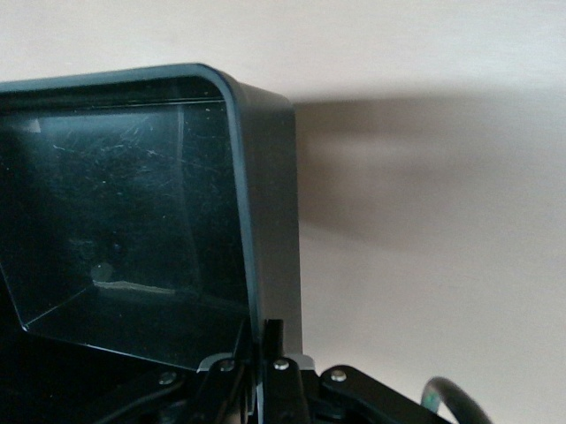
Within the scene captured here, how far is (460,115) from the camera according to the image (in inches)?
8.60

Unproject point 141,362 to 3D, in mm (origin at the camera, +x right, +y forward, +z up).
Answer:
(-117, 275, -121)

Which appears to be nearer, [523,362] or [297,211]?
[297,211]

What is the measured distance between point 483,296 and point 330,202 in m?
0.13

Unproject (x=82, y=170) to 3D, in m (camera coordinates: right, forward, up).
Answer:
(-0.158, 0.265, 0.034)

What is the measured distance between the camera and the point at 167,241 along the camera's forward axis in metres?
0.27

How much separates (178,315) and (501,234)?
0.25m

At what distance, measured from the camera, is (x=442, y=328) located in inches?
10.62

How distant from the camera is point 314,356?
1.098 feet

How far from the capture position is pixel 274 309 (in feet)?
0.51

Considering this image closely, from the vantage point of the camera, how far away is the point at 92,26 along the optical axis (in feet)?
1.06

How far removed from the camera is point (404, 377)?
0.30 m

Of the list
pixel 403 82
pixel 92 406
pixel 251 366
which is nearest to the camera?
pixel 92 406

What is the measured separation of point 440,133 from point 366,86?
0.06m

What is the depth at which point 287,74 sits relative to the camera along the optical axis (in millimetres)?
259

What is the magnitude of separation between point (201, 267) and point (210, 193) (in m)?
0.07

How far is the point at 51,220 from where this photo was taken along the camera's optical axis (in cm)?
29.4

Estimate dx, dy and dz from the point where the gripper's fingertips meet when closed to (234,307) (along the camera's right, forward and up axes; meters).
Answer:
(-0.030, 0.112, -0.017)

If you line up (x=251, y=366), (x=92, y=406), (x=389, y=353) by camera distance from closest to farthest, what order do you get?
(x=92, y=406) → (x=251, y=366) → (x=389, y=353)

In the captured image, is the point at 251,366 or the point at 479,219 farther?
the point at 479,219

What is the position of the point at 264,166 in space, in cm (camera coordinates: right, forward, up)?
(-0.8, 13.9, 1.9)

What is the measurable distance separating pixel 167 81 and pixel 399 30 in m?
0.16

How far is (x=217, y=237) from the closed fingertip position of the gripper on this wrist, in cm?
10.8

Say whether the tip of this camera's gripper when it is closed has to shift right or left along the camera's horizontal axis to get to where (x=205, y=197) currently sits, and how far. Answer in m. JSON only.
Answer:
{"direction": "left", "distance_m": 0.046}

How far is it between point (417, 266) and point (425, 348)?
0.07m

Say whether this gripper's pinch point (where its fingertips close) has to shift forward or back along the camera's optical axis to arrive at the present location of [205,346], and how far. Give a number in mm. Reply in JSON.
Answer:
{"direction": "forward", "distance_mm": 105}

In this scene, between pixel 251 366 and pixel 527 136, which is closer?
pixel 251 366
